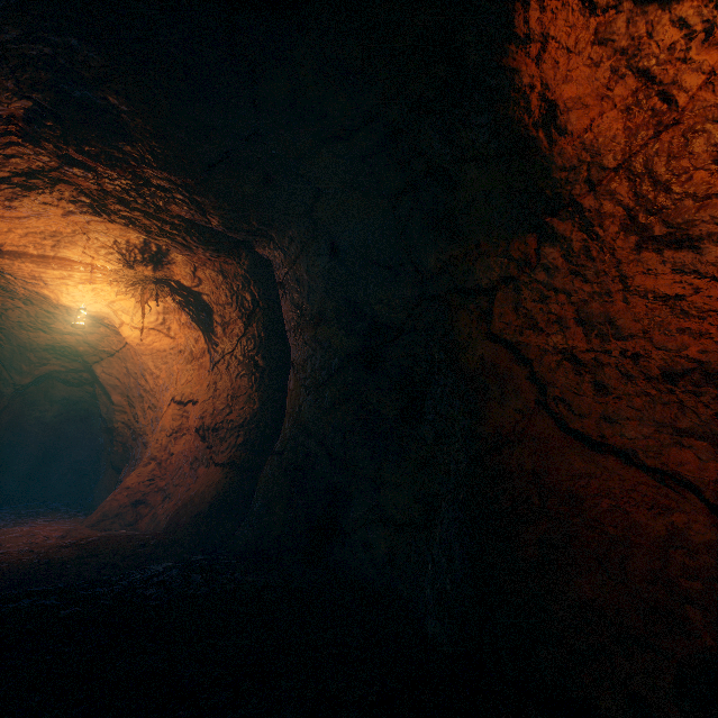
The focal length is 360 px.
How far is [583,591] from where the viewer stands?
6.73 feet

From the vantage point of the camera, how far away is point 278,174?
479cm

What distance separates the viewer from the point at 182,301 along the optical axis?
751 centimetres

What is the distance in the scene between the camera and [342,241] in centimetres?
504

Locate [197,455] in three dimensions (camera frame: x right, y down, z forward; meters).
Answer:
(-2.97, 1.77, 6.59)

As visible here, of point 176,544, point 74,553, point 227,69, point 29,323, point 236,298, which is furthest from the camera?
point 29,323

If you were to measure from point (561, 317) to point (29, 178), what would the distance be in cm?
655

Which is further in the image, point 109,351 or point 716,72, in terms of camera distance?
point 109,351

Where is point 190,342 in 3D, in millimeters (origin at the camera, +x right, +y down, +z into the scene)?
(-3691, -374, 7860)

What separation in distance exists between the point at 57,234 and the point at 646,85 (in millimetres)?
8507

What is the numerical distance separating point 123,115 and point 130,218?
1703 mm

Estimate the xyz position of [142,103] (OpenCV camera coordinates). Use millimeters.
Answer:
(-2208, -2598, 3656)

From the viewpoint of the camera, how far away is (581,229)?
301cm

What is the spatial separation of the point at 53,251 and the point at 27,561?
5.67 metres

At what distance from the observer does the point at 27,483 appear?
974cm

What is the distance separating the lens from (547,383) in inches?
121

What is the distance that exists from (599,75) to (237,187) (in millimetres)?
3937

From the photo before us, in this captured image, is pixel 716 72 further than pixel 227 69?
No

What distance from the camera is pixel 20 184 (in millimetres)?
4759

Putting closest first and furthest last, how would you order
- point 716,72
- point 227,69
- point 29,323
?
1. point 716,72
2. point 227,69
3. point 29,323

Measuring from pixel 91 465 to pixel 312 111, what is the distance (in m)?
11.6

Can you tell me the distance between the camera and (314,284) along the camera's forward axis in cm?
542

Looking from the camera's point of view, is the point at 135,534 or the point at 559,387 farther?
the point at 135,534
